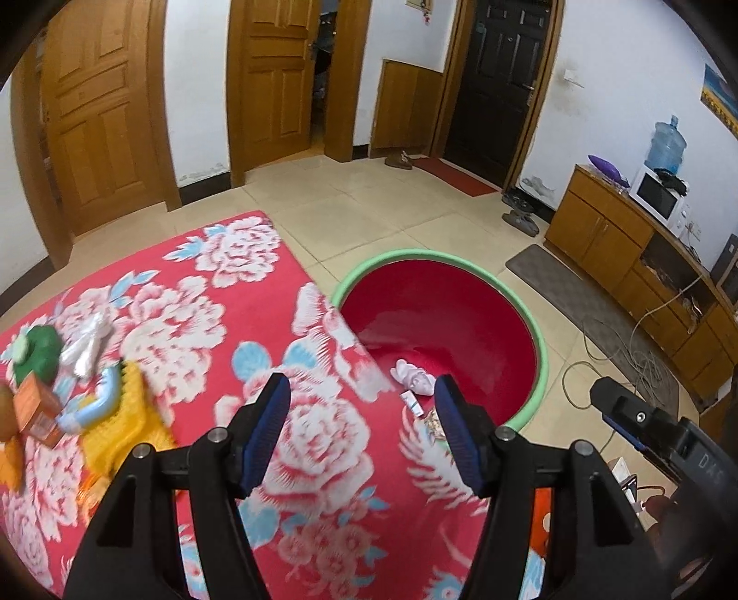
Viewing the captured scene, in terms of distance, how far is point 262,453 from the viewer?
0.257 ft

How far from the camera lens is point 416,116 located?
2.103m

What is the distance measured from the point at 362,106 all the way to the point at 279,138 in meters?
0.692

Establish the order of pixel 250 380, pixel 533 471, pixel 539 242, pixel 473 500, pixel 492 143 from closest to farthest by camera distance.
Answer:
pixel 533 471 → pixel 473 500 → pixel 250 380 → pixel 539 242 → pixel 492 143

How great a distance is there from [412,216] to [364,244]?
0.430 metres

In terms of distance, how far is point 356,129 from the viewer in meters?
1.926

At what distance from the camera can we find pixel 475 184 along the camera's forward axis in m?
2.130

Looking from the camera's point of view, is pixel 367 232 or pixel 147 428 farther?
pixel 367 232

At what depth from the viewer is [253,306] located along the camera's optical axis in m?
0.257

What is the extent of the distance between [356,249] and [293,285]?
3.314 feet

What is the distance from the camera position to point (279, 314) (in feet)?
0.834

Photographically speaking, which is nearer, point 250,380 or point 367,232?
point 250,380

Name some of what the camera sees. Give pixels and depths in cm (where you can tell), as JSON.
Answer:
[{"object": "crumpled white wrapper", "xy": [412, 375], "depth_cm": 48.1}, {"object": "clear crinkly plastic wrapper", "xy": [90, 344]}, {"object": "small orange carton", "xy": [39, 411]}, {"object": "red floral cloth", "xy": [194, 323], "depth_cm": 23.3}, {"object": "small white packet", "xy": [412, 403]}]

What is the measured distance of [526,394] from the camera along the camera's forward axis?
250 mm

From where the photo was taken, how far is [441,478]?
0.168m

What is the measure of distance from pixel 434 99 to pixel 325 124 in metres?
1.039

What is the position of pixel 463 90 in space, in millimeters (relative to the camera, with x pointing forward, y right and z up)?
(1965, 908, 2003)

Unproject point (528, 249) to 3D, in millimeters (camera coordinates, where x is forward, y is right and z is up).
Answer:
(1489, 977, 341)
